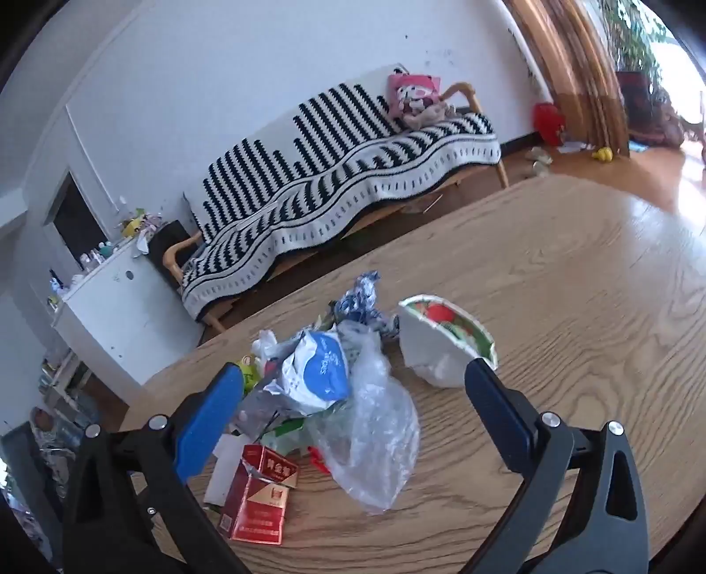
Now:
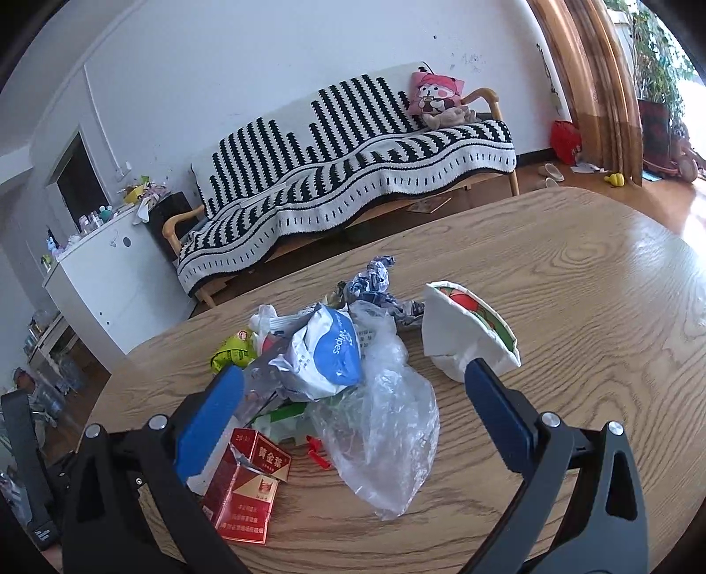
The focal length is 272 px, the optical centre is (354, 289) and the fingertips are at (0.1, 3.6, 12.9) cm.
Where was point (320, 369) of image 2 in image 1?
[310, 388]
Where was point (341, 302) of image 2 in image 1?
[333, 320]
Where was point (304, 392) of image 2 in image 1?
[297, 410]
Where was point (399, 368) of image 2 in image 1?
[382, 381]
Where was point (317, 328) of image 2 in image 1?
[303, 353]
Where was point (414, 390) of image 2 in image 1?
[395, 399]
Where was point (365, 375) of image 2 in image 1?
[352, 389]
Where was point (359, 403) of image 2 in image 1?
[348, 415]
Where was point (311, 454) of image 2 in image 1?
[314, 462]
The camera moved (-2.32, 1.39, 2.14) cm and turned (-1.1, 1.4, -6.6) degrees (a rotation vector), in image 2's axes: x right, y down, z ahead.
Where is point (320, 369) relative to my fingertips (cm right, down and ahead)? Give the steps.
Same point in image 1: (310, 388)
Lens distortion: too large to triangulate
Depth by eye ≈ 16.1 cm
Right of the camera ≈ -2.1 cm
Down from the camera ≈ 4.9 cm
From the fingertips = (right, down, depth) − fingertips = (-2.1, 4.9, 16.1) − (0.1, 3.6, 12.9) = (-2.2, 1.3, 3.2) cm
Between the fingers? no
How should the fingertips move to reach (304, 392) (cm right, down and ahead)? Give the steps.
Same point in image 1: (297, 410)
Lens distortion: too large to triangulate
Depth by eye ≈ 15.9 cm
Right of the camera ≈ -3.2 cm
Down from the camera ≈ 6.5 cm
From the fingertips = (right, down, depth) − fingertips = (-3.2, 6.5, 15.9) − (0.1, 3.6, 12.9) = (-3.3, 2.9, 3.0) cm
Between the fingers? no
